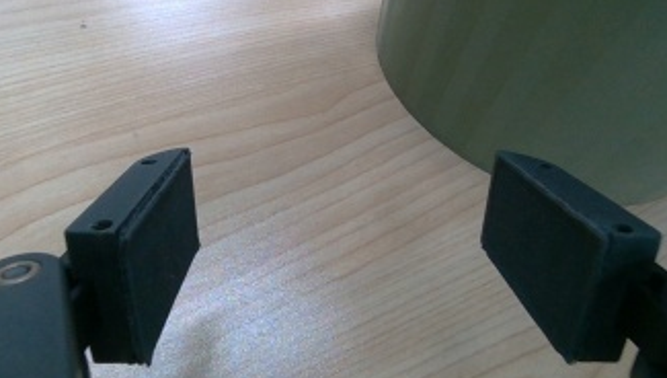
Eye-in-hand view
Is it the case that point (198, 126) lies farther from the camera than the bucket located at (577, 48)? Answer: Yep.
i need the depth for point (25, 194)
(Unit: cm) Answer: Around 14.2 cm.
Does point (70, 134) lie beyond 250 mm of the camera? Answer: Nope.
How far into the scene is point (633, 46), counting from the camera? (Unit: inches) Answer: Around 4.8 in.
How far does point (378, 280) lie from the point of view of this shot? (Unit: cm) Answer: Around 14.7 cm.
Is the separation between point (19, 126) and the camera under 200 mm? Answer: Yep.
